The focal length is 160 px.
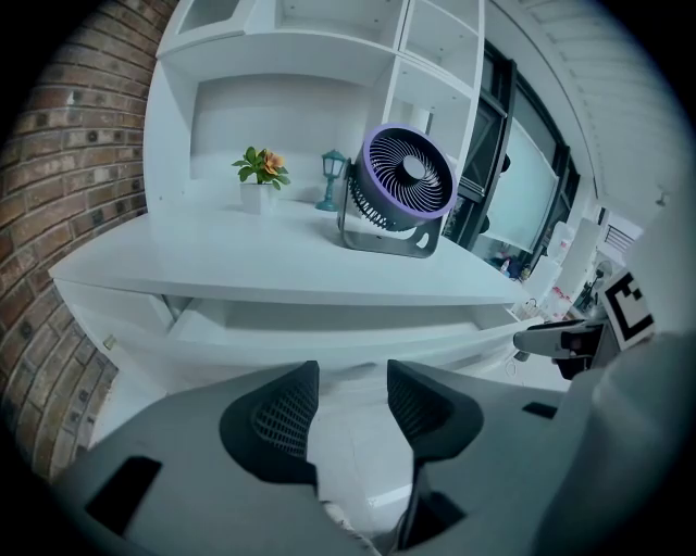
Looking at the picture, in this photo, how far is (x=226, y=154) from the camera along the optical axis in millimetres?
483

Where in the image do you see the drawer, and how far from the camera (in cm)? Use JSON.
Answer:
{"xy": [325, 325], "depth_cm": 27.2}

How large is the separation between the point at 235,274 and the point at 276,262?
0.146 feet

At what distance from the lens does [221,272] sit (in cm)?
13.3

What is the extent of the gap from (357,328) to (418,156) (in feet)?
0.98

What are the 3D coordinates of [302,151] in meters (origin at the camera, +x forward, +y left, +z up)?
(0.552, 0.193, 0.521)

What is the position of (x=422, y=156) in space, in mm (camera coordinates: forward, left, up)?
(209, -112, 192)

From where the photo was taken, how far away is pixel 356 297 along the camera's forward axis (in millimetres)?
148

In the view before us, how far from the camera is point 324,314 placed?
0.29 m

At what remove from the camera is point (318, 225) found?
31.9cm

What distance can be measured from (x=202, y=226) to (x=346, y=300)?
0.29 metres

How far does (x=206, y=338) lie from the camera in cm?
16.2

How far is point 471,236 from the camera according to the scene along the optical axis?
1.27 m

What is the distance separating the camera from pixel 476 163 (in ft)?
3.45

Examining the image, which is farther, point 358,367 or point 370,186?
point 370,186

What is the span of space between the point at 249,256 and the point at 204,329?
113 millimetres

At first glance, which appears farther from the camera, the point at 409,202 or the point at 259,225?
the point at 259,225

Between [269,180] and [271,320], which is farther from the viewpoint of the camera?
[269,180]
